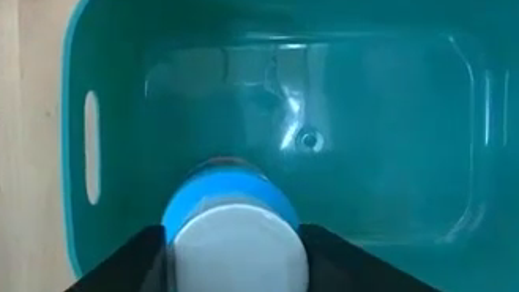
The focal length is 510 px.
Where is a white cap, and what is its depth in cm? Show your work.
Location: (232, 267)
Opposite edges: (174, 272), (306, 272)
Apparent size = 306 - 174 = 132 px
Real size ≈ 2.4 cm
Depth = focal length · real size / apparent size = 510 · 2.4 / 132 = 9.3 cm
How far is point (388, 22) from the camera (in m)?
0.181
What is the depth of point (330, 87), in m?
0.190
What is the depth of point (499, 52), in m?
0.178
